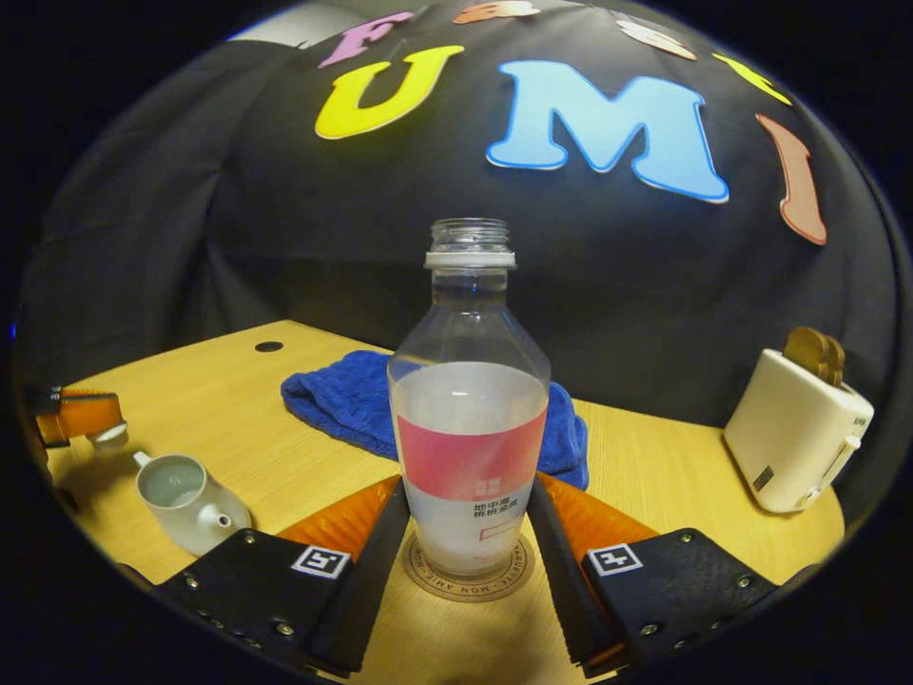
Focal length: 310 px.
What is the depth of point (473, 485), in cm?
9.1
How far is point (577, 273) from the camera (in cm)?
38.4
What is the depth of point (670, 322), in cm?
35.1
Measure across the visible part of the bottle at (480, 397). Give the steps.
Real size ≈ 5.1 cm
Edge pixels: (390, 397), (547, 397)
Size in the image = 547 − 390 = 157 px
